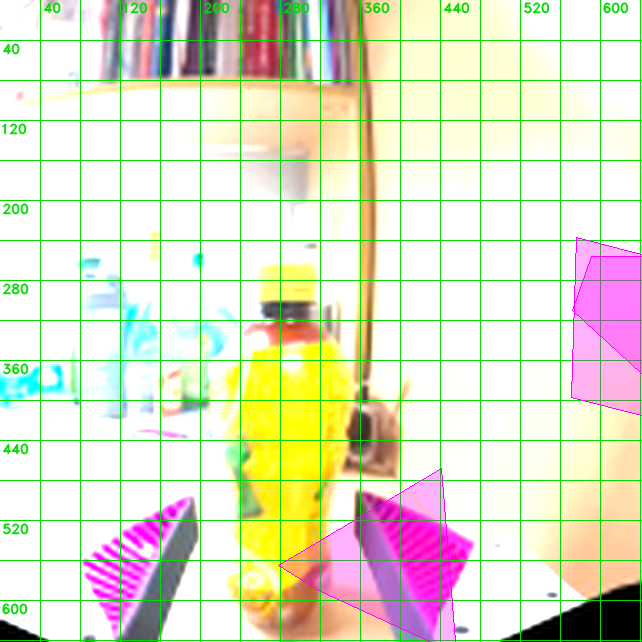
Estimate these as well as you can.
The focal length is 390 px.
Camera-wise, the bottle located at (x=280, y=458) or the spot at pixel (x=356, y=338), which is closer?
bottle located at (x=280, y=458)

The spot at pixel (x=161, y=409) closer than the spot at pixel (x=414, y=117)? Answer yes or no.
No.

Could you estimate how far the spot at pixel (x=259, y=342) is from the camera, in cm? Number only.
16.9

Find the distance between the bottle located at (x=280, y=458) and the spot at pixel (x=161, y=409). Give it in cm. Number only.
39.3

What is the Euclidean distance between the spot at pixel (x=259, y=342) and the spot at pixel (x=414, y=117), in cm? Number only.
32.9

